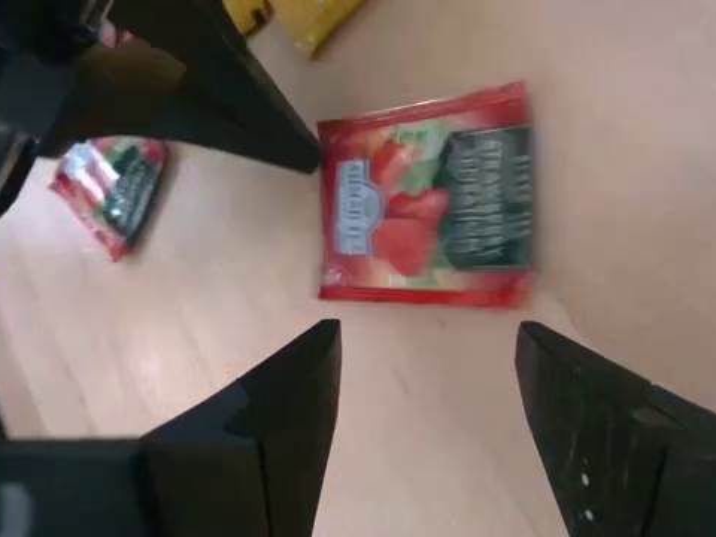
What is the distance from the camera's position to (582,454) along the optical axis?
77 millimetres

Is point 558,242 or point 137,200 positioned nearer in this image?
point 558,242

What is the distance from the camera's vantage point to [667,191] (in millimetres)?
121

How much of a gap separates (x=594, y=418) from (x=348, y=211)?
0.116m

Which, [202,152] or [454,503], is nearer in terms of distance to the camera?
[454,503]

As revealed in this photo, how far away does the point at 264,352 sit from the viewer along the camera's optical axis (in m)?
0.198

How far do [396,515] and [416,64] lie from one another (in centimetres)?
15.2

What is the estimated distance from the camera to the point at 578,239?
0.133 m

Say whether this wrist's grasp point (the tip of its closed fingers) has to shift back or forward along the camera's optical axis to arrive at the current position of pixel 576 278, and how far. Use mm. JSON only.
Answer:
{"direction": "forward", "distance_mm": 25}

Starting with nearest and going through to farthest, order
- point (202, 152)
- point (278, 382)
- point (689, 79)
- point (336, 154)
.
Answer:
1. point (278, 382)
2. point (689, 79)
3. point (336, 154)
4. point (202, 152)

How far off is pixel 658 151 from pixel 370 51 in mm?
97

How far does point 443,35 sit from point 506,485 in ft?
0.465

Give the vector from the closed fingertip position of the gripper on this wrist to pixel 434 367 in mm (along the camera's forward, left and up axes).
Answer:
(50, -8, -14)

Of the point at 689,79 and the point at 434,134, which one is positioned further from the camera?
the point at 434,134

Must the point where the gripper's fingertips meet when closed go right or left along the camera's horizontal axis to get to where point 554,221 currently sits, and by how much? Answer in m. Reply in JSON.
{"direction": "right", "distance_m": 0.039}

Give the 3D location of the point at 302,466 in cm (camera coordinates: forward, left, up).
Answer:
(7.7, 0.9, -3.1)

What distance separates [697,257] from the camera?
0.118 metres

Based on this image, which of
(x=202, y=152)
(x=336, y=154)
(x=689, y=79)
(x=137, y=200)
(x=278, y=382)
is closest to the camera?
(x=278, y=382)

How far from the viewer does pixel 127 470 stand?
0.117ft

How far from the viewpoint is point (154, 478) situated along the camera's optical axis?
0.036 m

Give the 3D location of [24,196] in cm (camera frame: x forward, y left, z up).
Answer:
(29.8, 19.7, 4.3)

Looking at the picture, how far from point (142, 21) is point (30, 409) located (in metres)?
0.271

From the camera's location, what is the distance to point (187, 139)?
15.0cm

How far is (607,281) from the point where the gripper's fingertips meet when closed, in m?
0.057

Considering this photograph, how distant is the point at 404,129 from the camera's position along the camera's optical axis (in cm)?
16.1

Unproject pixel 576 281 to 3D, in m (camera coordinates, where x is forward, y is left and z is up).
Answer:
(0.133, -0.062, -0.004)

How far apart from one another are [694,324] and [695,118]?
5.2 centimetres
